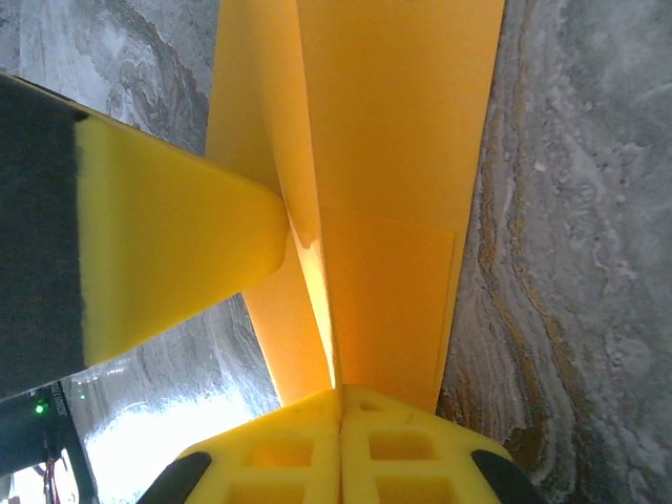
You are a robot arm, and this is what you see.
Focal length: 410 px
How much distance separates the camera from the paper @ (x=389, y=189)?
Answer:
The paper @ (x=389, y=189) sits about 9.4cm away.
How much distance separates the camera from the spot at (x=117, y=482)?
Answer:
The spot at (x=117, y=482) sits about 27.4cm away.
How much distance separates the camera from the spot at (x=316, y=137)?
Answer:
The spot at (x=316, y=137) sits about 10.6cm away.
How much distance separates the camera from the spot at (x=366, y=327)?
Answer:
The spot at (x=366, y=327) sits about 9.7cm away.
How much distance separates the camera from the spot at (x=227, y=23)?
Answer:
The spot at (x=227, y=23) sits about 14.1cm away.
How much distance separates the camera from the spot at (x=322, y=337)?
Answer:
The spot at (x=322, y=337) sits about 10.2cm away.
